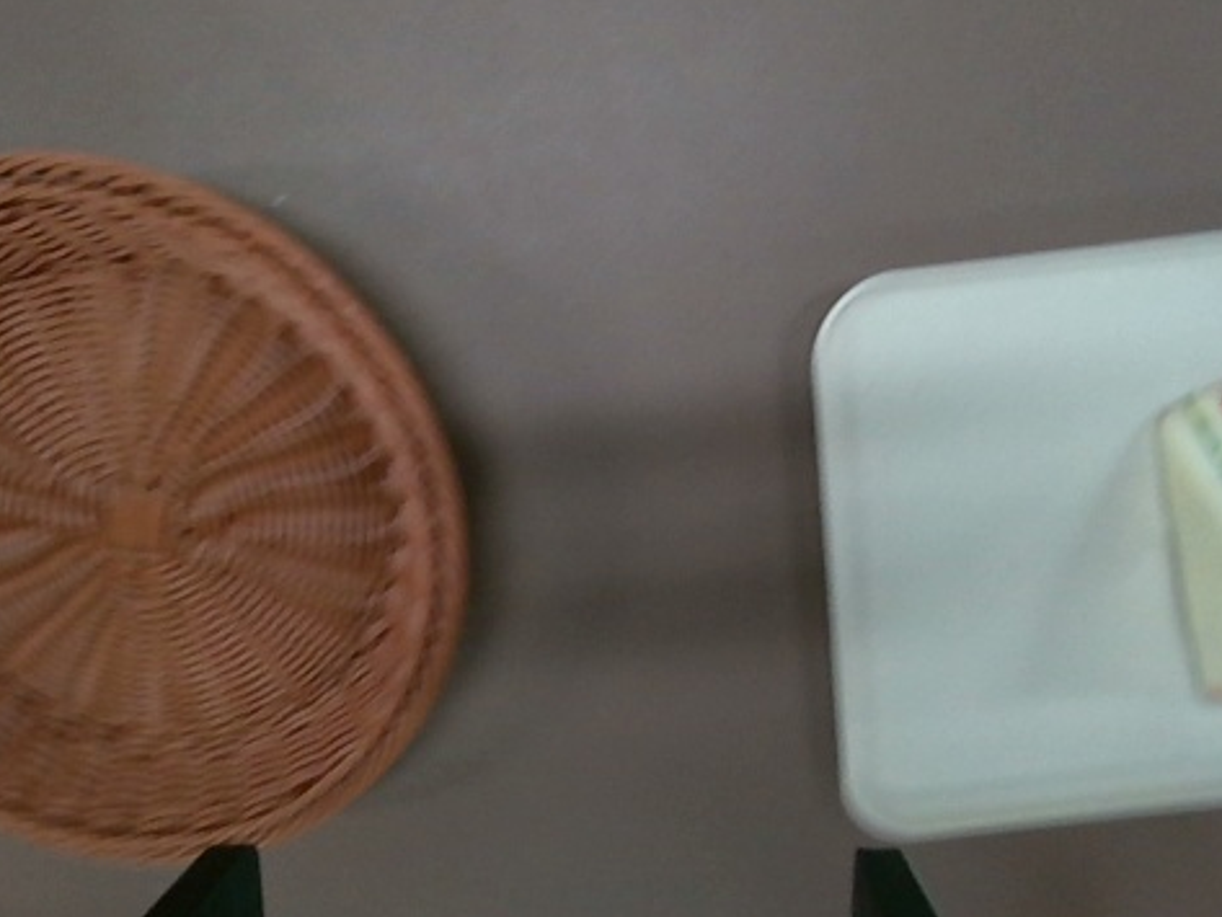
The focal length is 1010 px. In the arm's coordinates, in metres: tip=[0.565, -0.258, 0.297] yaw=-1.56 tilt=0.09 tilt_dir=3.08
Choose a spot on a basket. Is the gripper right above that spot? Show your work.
Basket: at (135, 525)
Spot straight below the gripper: (612, 490)
Gap right in the image ≈ -0.208 m
Gap up in the image ≈ -0.011 m
Image right, in the arm's axes = (cos(yaw), sin(yaw)) = (cos(-1.56), sin(-1.56)) = (0.011, -1.000)
Image up, in the arm's axes = (-sin(yaw), cos(yaw)) = (1.000, 0.011)
Move = gap right · image right + gap up · image up = -0.208 · (0.011, -1.000) + (-0.011) · (1.000, 0.011) = (-0.013, 0.208) m
New position = tip + move = (0.565, -0.258) + (-0.013, 0.208) = (0.552, -0.050) m
Length of the move = √((-0.013)² + 0.208²) = 0.208 m
Lined up (within 0.02 m)? 0.208 ≥ 0.02, so no
